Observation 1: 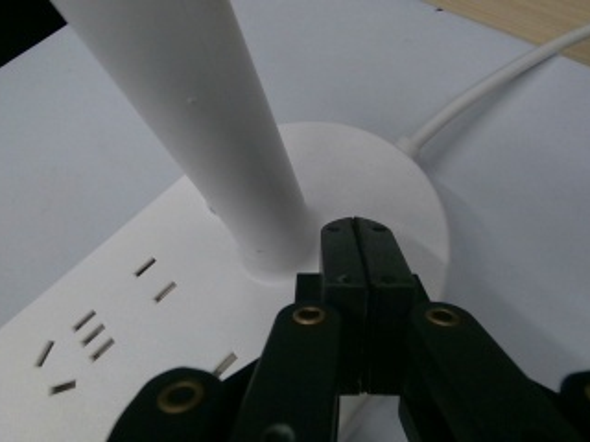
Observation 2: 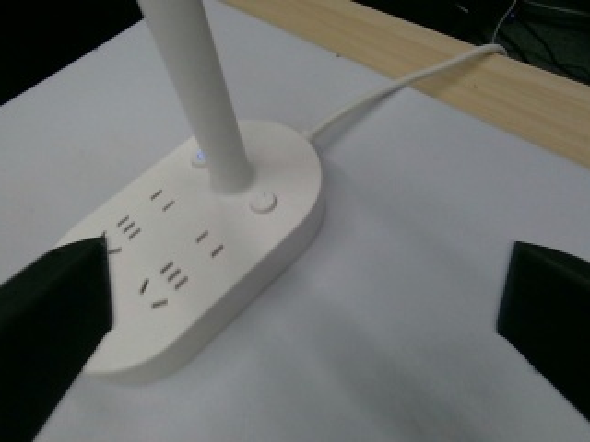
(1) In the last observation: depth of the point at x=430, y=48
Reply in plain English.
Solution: Roughly 35.9 centimeters from the viewpoint.
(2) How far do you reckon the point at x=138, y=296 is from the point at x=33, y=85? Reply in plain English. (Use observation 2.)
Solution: It's about 32.7 centimeters.
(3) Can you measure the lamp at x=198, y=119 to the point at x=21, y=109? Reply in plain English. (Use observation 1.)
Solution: It comes to 24.1 centimeters.
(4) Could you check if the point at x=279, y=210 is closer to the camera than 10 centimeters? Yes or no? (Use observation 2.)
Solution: No
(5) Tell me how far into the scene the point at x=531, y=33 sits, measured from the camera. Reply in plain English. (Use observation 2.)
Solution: Its depth is about 136.9 centimeters.
